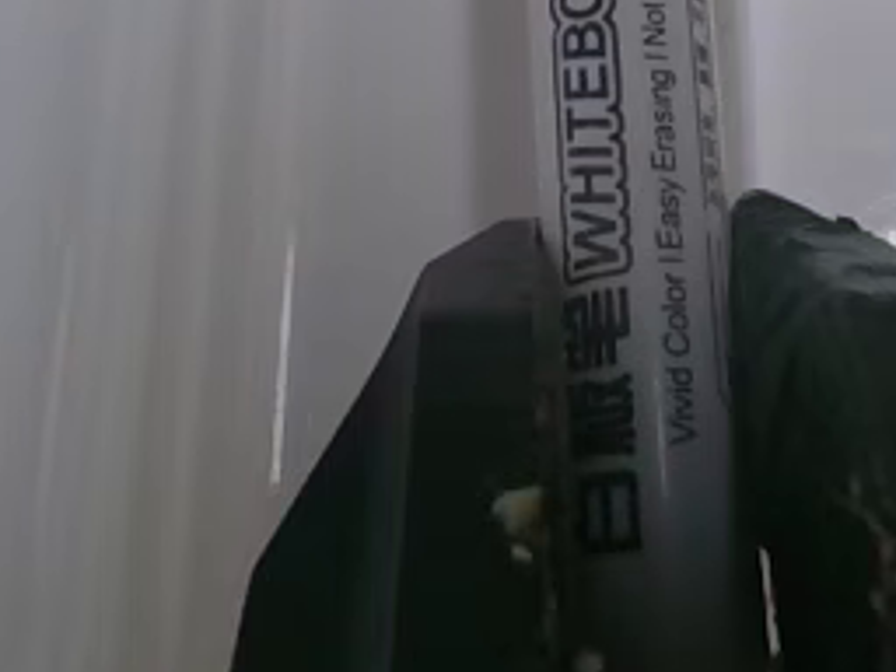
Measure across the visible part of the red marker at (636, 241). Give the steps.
True size ≈ 1.2 cm
Edges: (551, 246), (725, 237)
Size in the image = √((725 − 551)² + (246 − 237)²) = 174 px
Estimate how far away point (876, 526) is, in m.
0.07
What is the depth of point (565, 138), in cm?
9.6
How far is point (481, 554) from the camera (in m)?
0.06
